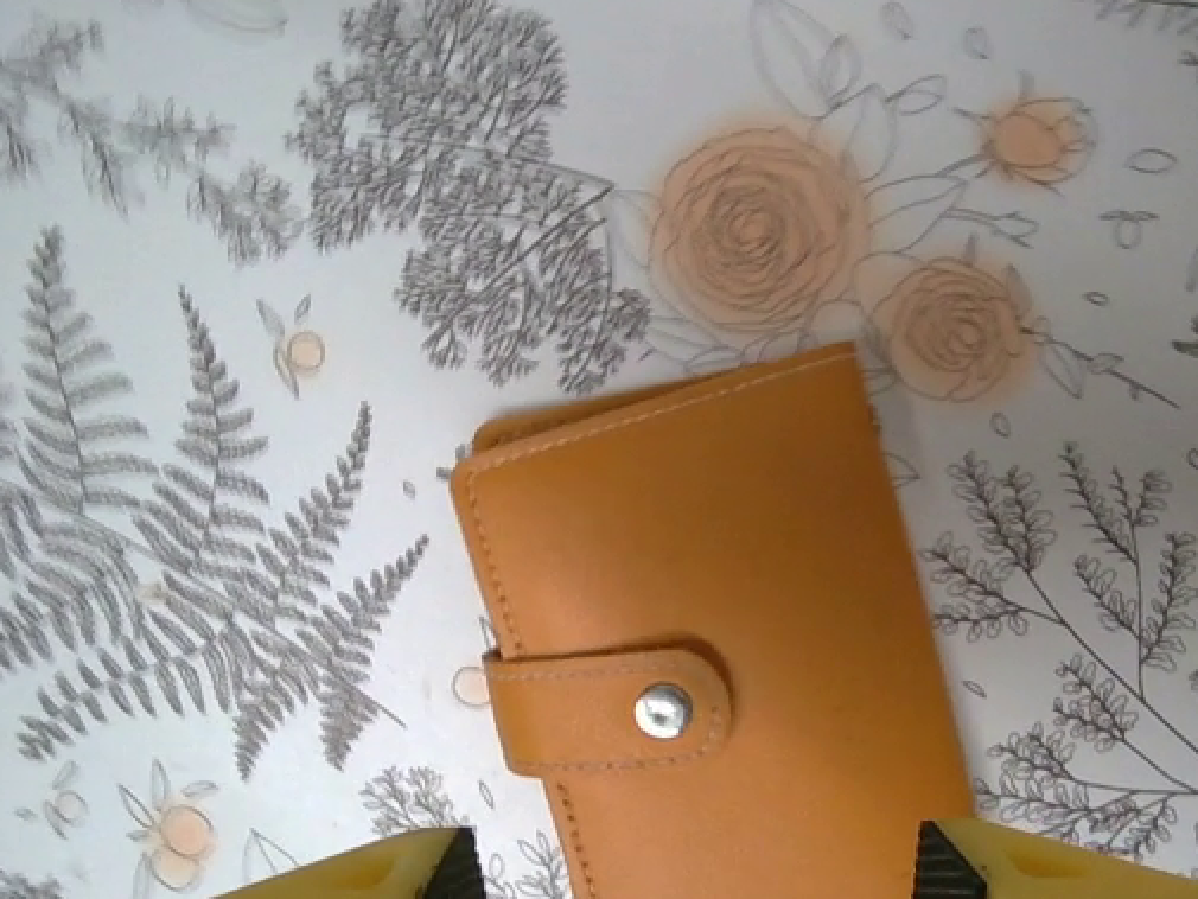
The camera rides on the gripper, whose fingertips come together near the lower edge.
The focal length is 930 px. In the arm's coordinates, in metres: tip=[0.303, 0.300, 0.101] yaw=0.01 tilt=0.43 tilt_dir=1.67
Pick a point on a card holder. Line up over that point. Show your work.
Card holder: at (696, 658)
Spot straight below the gripper: (712, 715)
Error right in the image: about -0.002 m
Error up in the image: about 0.010 m
Image right, in the arm's axes = (cos(yaw), sin(yaw)) = (cos(0.01), sin(0.01)) = (1.000, 0.010)
Image up, in the arm's axes = (-sin(yaw), cos(yaw)) = (-0.010, 1.000)
Move = error right * image right + error up * image up = -0.002 * (1.000, 0.010) + 0.010 * (-0.010, 1.000) = (-0.002, 0.010) m
New position = tip + move = (0.303, 0.300) + (-0.002, 0.010) = (0.301, 0.310) m
Length of the move = sqrt((-0.002)^2 + 0.010^2) = 0.010 m
Lined up to begin with (within 0.02 m)? 0.010 < 0.02, so yes
